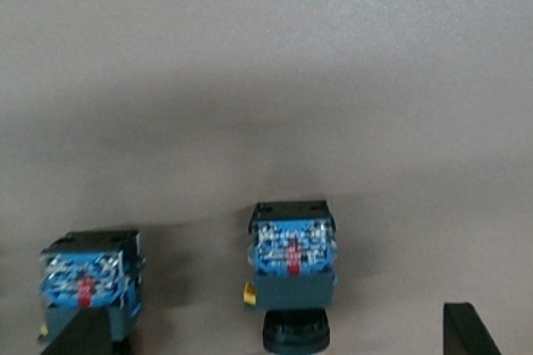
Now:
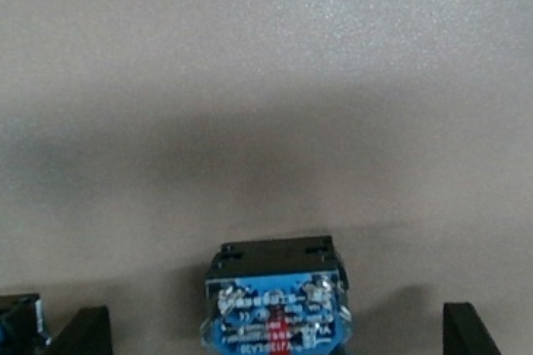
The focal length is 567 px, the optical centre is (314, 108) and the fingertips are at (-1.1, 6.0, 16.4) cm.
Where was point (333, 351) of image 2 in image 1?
[325, 267]
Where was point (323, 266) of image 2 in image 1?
[321, 217]
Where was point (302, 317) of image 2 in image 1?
[307, 245]
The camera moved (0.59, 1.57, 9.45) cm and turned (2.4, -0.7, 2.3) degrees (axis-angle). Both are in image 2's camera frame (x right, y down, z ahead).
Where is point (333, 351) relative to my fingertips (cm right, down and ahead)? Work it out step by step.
Same point in image 1: (325, 267)
Lens distortion: small
With the camera's turn undone = (325, 267) rotated by (-2.4, 0.7, -2.3) degrees = (339, 292)
Disparity in y = 292 - 351 = -59 px
Pixels from centre = 292 - 108 = 184 px
Depth = (focal length * move down - pixels from centre * move ahead) / disparity = (567 * 1.57 - 184 * 9.45) / (-59) = (890.19 - 1738.8) / (-59) = -848.61 / (-59) = 14.4 cm
Right of the camera = (x - centre x) * depth / focal length = (333 - 314) * 14.4 / 567 = 0.5 cm
Down from the camera = (y - centre y) * depth / focal length = (351 - 108) * 14.4 / 567 = 6.2 cm
Offset = (right, down, depth) - fingertips = (0.5, 6.2, 14.4) - (-1.1, 6.0, 16.4) = (1.6, 0.2, -2.0) cm
Between the fingers? yes
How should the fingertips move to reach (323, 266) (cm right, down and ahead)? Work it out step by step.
Same point in image 1: (321, 217)
Lens distortion: small
With the camera's turn undone = (321, 217) rotated by (-2.4, 0.7, -2.3) degrees = (333, 241)
Disparity in y = 241 - 266 = -25 px
Pixels from centre = 241 - 108 = 133 px
Depth = (focal length * move down - pixels from centre * move ahead) / disparity = (567 * 1.57 - 133 * 9.45) / (-25) = (890.19 - 1256.85) / (-25) = -366.66 / (-25) = 14.7 cm
Right of the camera = (x - centre x) * depth / focal length = (323 - 314) * 14.7 / 567 = 0.2 cm
Down from the camera = (y - centre y) * depth / focal length = (266 - 108) * 14.7 / 567 = 4.1 cm
Offset = (right, down, depth) - fingertips = (0.2, 4.1, 14.7) - (-1.1, 6.0, 16.4) = (1.3, -1.9, -1.7) cm
Between the fingers? no
